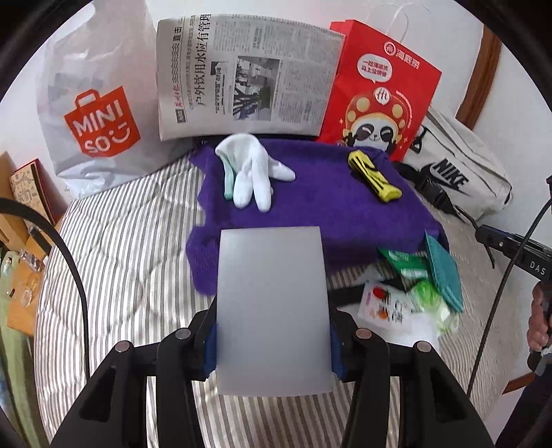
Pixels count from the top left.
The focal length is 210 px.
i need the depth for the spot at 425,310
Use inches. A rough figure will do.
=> 7
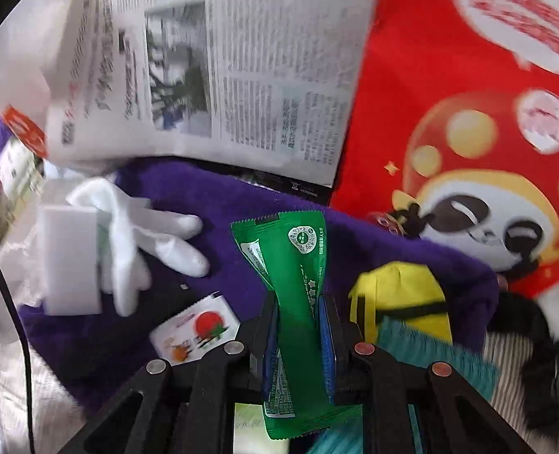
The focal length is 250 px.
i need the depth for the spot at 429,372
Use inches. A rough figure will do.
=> 2
